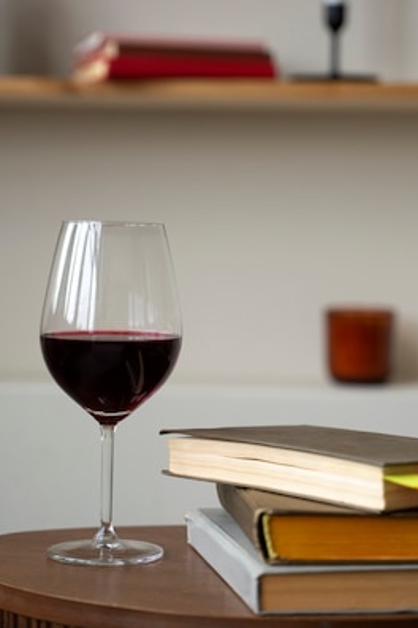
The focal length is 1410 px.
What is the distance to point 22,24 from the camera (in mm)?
2356

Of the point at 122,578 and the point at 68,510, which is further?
the point at 68,510

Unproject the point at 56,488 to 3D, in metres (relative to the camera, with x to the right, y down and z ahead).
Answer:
(-0.23, 0.26, 2.17)

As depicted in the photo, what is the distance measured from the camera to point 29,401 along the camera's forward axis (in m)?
2.16

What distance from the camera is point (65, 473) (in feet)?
7.10

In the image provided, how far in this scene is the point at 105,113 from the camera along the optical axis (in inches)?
93.0

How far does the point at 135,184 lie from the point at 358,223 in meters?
0.38

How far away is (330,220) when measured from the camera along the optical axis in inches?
92.9

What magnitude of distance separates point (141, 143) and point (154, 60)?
28 centimetres

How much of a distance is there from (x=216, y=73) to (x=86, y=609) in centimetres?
129

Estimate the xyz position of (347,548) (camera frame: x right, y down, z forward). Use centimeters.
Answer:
(9, 15, 93)

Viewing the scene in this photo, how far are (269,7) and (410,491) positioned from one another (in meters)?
1.56

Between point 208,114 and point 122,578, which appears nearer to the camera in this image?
point 122,578

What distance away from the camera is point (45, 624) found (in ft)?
3.20

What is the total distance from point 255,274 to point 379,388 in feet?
0.99

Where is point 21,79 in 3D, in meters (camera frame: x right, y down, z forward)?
(-0.28, -0.35, 2.11)

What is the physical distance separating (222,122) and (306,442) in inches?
55.6

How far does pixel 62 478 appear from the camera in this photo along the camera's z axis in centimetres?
216

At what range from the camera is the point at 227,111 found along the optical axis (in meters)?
2.35

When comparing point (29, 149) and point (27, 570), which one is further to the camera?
point (29, 149)

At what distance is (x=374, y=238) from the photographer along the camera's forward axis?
7.74 ft
